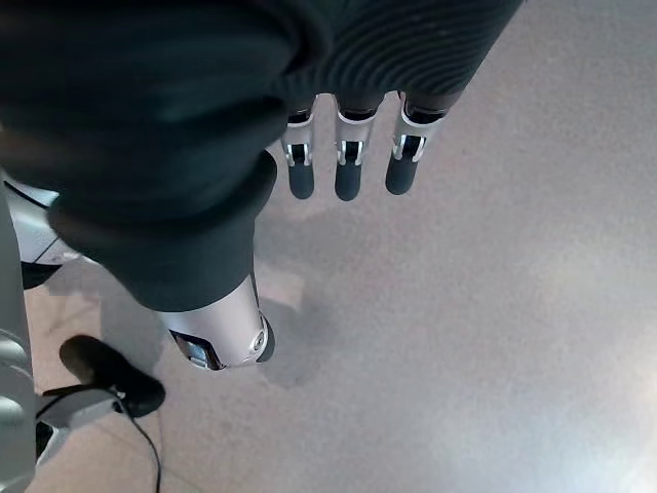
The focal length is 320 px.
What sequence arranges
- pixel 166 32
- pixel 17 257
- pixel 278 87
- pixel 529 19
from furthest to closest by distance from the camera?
pixel 529 19 → pixel 17 257 → pixel 278 87 → pixel 166 32

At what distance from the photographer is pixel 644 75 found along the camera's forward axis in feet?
1.712

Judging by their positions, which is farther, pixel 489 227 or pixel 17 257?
pixel 489 227

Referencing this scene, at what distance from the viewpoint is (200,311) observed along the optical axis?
11.5cm

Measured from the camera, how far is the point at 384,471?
22.21 inches

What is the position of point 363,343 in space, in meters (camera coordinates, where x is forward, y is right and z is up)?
(0.551, 0.087, -0.140)

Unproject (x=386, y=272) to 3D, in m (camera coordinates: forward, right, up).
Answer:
(0.545, 0.124, -0.019)

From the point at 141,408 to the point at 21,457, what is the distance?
0.270 metres

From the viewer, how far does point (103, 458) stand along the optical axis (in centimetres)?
57.2

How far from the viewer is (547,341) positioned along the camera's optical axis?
549 mm

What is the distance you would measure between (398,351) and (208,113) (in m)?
0.549

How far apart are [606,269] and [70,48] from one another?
0.723 meters

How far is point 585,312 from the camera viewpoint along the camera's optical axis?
0.546m

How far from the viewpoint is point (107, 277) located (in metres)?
0.562

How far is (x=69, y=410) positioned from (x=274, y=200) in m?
0.412

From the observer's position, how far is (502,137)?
0.531 m

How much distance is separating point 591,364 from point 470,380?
209 mm

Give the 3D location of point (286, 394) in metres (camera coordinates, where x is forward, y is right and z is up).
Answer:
(0.558, -0.045, -0.229)

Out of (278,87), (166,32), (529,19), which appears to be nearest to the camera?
(166,32)

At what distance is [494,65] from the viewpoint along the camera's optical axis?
1.725 ft

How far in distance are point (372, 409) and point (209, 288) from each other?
20.96 inches

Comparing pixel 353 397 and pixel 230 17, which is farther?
pixel 353 397

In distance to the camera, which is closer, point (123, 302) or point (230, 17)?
point (230, 17)
